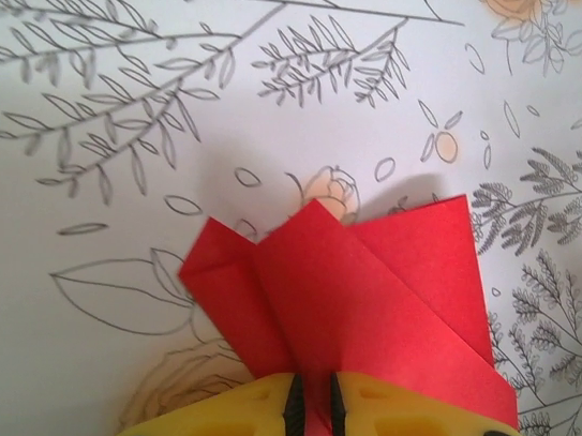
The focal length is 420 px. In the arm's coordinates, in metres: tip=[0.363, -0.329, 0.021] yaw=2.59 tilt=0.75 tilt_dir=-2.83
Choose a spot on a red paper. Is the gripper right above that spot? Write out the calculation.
Red paper: at (378, 299)
Spot straight below the gripper: (314, 388)
Gap right in the picture: about 0.017 m
Gap up in the picture: about 0.020 m
Picture right, in the arm's axes = (cos(yaw), sin(yaw)) = (cos(2.59), sin(2.59)) = (-0.852, 0.524)
Picture up, in the arm's axes = (-sin(yaw), cos(yaw)) = (-0.524, -0.852)
Move = gap right * picture right + gap up * picture up = 0.017 * (-0.852, 0.524) + 0.020 * (-0.524, -0.852) = (-0.025, -0.008) m
New position = tip + move = (0.363, -0.329) + (-0.025, -0.008) = (0.338, -0.337) m
Distance to move = sqrt((-0.025)^2 + (-0.008)^2) = 0.026 m
Lined up (within 0.02 m)? 0.026 >= 0.02, so no
